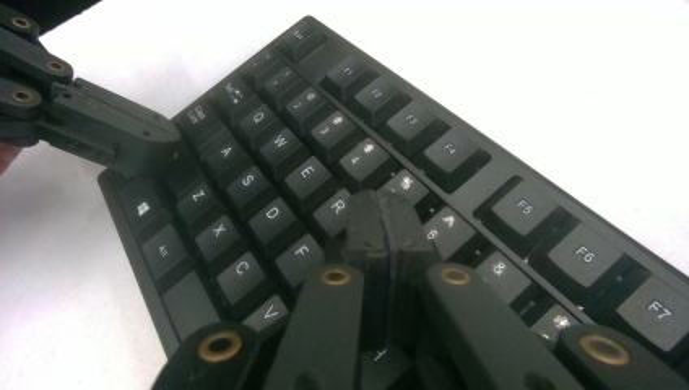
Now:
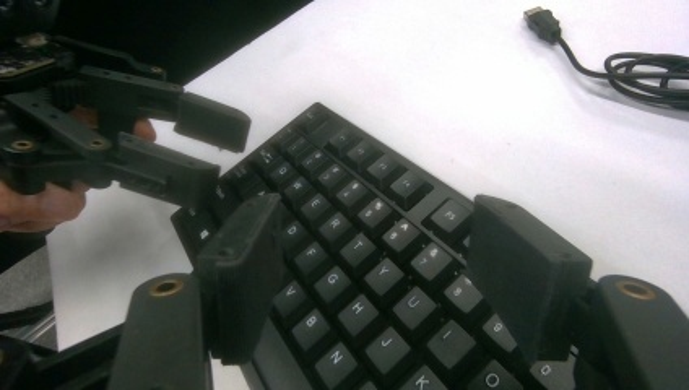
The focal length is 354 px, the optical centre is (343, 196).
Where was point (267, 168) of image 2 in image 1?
[235, 111]
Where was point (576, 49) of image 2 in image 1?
out of view
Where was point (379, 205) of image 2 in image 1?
[407, 182]
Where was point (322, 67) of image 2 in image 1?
out of view
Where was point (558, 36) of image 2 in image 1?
out of view
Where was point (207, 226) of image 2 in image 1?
[148, 200]
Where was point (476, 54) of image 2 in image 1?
out of view
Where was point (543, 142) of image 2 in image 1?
[643, 91]
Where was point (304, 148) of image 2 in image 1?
[290, 84]
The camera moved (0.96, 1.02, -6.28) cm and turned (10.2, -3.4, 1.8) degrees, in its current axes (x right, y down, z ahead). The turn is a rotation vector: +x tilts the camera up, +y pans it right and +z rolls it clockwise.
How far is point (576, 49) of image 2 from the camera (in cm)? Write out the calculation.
In image 1: out of view, so can't triangulate
Depth ≈ 23.0 cm
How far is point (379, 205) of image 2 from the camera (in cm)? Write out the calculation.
In image 1: (407, 182)
Lens distortion: small
Corrected for the turn = (407, 182) rotated by (-10.2, 3.4, -1.8) degrees = (430, 243)
Shift in x = 430 - 379 = 51 px
Pixels from centre = 430 - 343 = 87 px
Depth = (focal length · move right - pixels from centre · move ahead) / shift = (354 · 0.96 - 87 · (-6.28)) / 51 = (339.84 - (-546.36)) / 51 = 886.2 / 51 = 17.4 cm
